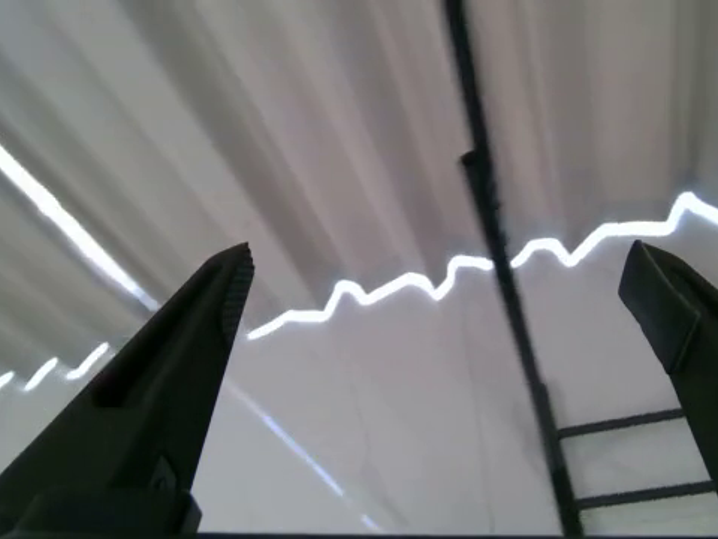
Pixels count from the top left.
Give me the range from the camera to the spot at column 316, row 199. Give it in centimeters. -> about 120.8 cm
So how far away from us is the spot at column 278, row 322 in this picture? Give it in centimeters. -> about 143.8 cm
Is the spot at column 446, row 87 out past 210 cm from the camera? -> no
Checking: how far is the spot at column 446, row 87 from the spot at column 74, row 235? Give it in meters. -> about 0.998 m
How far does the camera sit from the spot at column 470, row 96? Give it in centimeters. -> about 41.6 cm
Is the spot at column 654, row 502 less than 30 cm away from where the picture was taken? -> no
